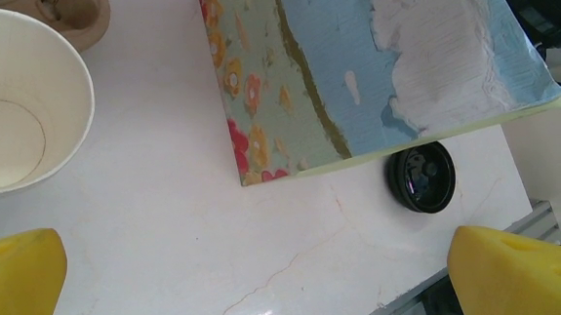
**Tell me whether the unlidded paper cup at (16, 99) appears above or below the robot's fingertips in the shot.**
above

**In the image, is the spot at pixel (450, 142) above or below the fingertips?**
above

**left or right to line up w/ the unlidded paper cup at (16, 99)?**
left

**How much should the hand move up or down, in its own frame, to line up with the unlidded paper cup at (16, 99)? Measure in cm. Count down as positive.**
3.7

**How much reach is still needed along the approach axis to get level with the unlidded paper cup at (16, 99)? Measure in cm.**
16.5

